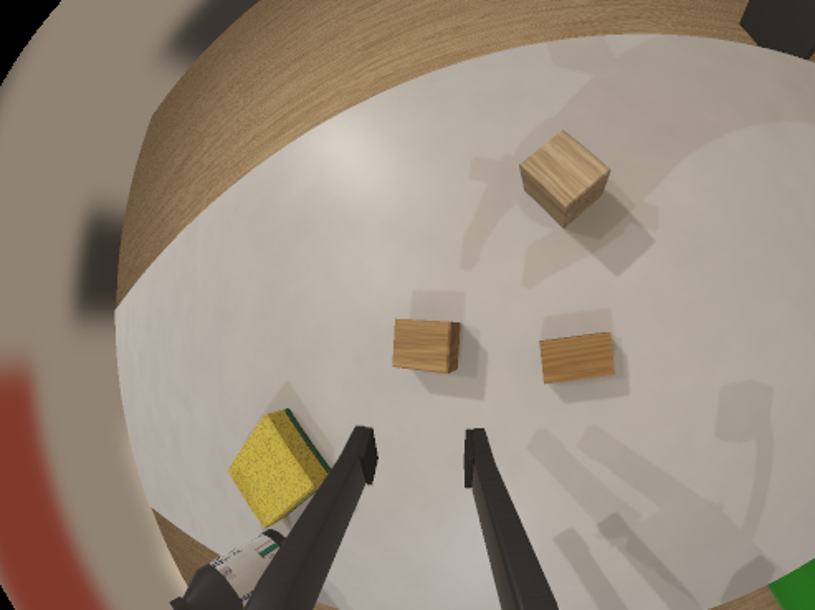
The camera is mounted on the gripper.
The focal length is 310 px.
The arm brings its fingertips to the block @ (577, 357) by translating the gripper 8.3 centimeters right, 0.5 centimeters up and 5.9 centimeters forward.
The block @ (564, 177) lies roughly 14.9 centimeters from the fingertips.
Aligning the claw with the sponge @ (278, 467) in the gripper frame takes 12.9 centimeters left and 11.0 centimeters down.
